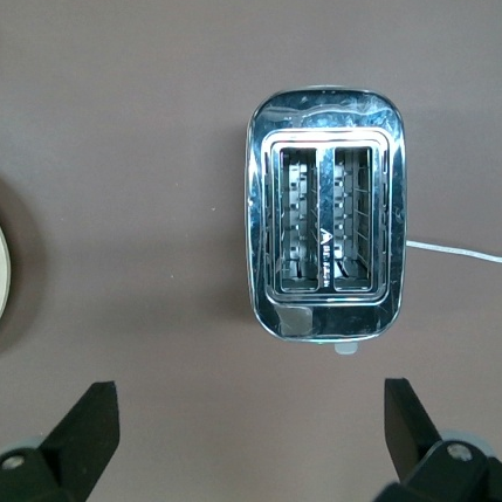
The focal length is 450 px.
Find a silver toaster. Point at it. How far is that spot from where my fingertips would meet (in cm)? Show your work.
Where the fingertips would meet: at (251, 387), depth ≈ 16.4 cm
Silver toaster: at (327, 150), depth ≈ 42.5 cm
Ahead = object depth - fingertip depth = 42.5 - 16.4 = 26.1 cm
Right of the fingertips ≈ 5.4 cm
Down from the fingertips ≈ -12.8 cm
Distance = √(ahead² + right² + down²) = √(26.1² + 5.4² + (-12.8)²) = 29.6 cm
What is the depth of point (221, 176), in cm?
61.1
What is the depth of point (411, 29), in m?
0.587
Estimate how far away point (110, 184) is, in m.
0.616
